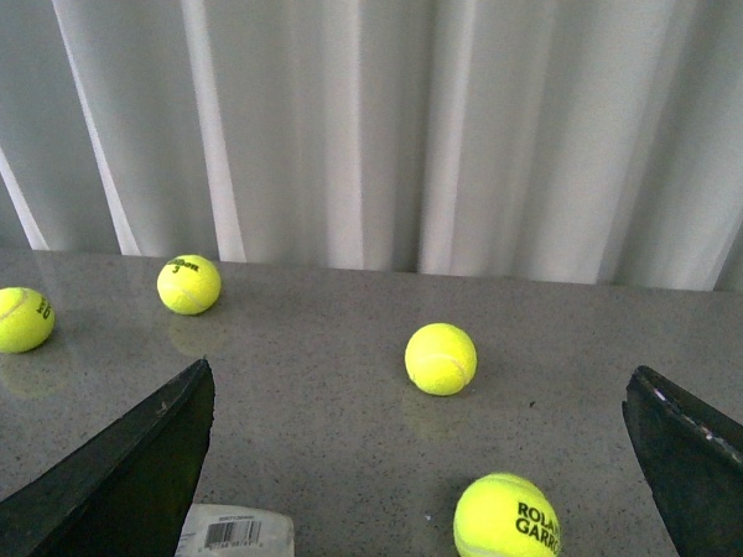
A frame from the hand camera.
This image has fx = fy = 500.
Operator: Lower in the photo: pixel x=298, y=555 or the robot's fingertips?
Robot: Pixel x=298, y=555.
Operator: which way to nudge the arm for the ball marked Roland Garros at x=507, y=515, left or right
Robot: Right.
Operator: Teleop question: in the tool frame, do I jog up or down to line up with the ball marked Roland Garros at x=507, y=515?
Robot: Down.
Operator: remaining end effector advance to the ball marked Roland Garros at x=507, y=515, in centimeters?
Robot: About 10.6 centimeters.
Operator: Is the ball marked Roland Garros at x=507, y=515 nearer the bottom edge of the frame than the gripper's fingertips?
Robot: Yes.
